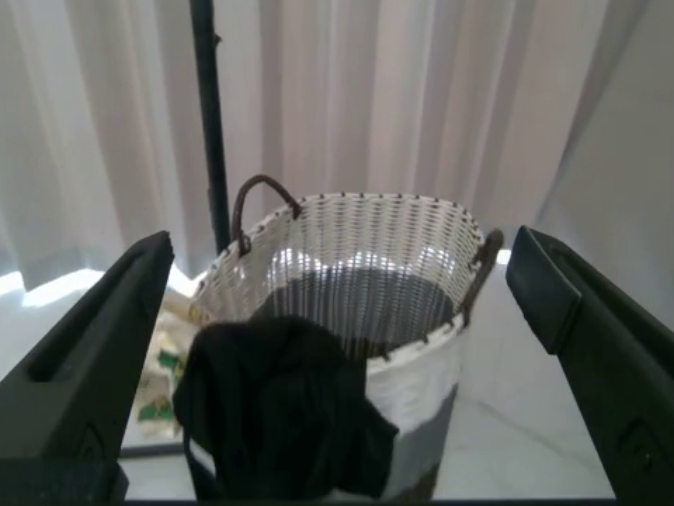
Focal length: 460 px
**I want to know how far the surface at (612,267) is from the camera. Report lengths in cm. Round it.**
116 centimeters

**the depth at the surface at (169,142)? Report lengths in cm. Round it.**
107 centimeters

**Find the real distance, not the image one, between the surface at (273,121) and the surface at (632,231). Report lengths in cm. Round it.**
91 centimeters

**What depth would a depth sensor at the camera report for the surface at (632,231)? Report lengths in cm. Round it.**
113 centimeters

